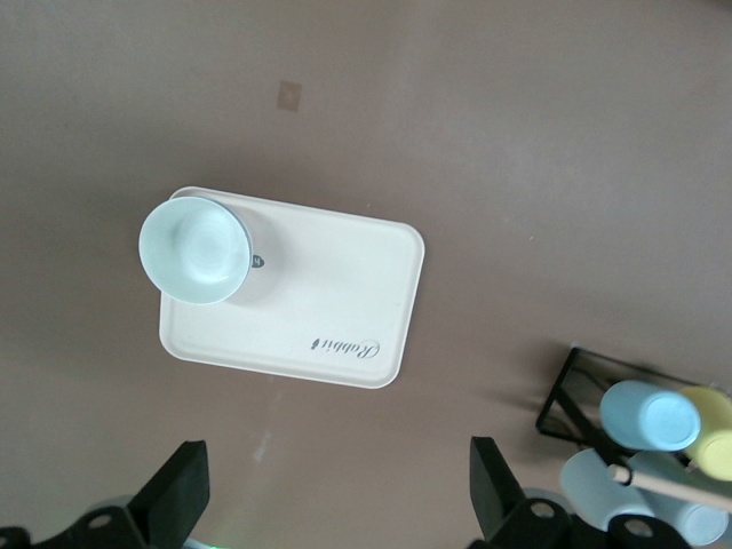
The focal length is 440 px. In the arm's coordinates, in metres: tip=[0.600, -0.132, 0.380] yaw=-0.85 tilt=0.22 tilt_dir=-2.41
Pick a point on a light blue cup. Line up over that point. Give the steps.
Light blue cup: at (644, 416)
Going straight down, the gripper lands at: (359, 235)
Error right in the image ≈ 0.285 m
Error up in the image ≈ -0.162 m
Image right, in the arm's axes = (cos(yaw), sin(yaw)) = (cos(-0.85), sin(-0.85)) = (0.660, -0.751)
Image up, in the arm's axes = (-sin(yaw), cos(yaw)) = (0.751, 0.660)
Move = error right × image right + error up × image up = 0.285 × (0.660, -0.751) + (-0.162) × (0.751, 0.660) = (0.066, -0.321) m
Goal = tip + move = (0.600, -0.132) + (0.066, -0.321) = (0.666, -0.453) m
Length of the move = √(0.066² + (-0.321)²) = 0.328 m
Lined up already (within 0.02 m)? 0.328 ≥ 0.02, so no
